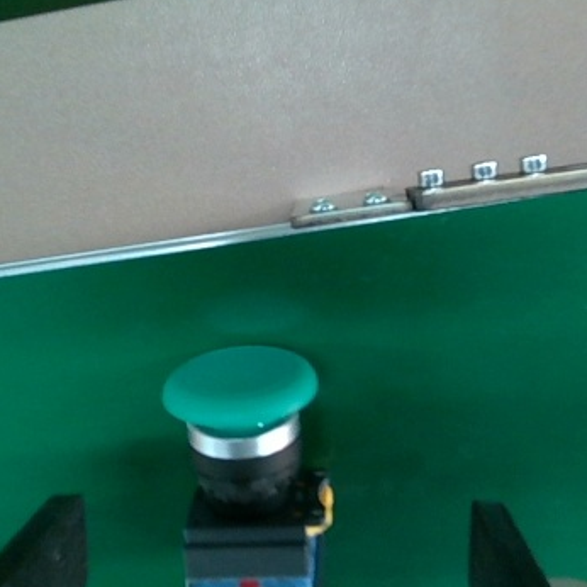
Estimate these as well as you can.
[INFO] gap fingertips the green button near (233,392): 34 mm.
[INFO] pre-approach end effector alignment for the green tray near (501,350): Right: 60 mm / up: 37 mm.
[INFO] forward reach from the gripper tips to the green tray near (501,350): 24 mm.
